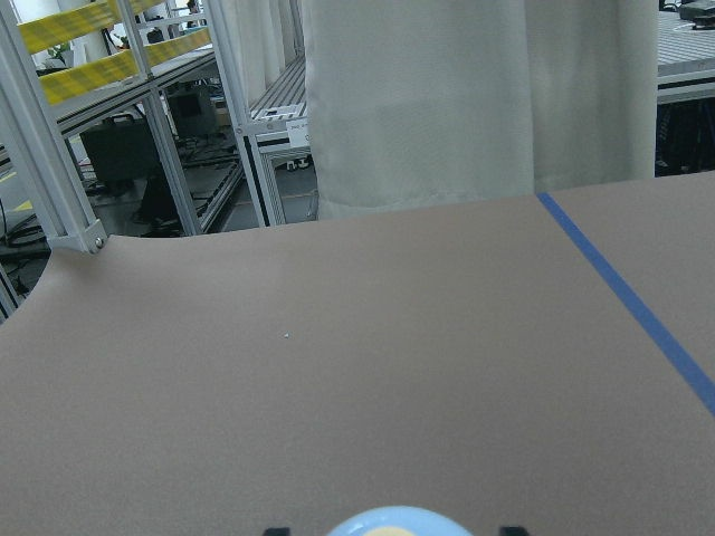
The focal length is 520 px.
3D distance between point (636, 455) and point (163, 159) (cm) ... 226.2
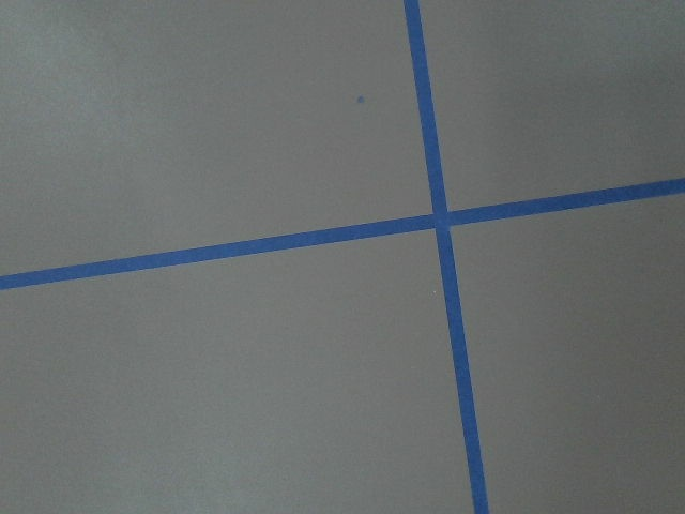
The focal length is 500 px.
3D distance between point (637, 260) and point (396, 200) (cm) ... 16.6
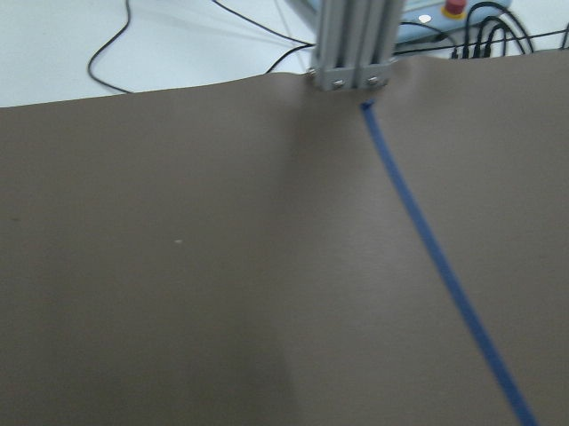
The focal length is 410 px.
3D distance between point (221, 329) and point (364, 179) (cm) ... 14.8
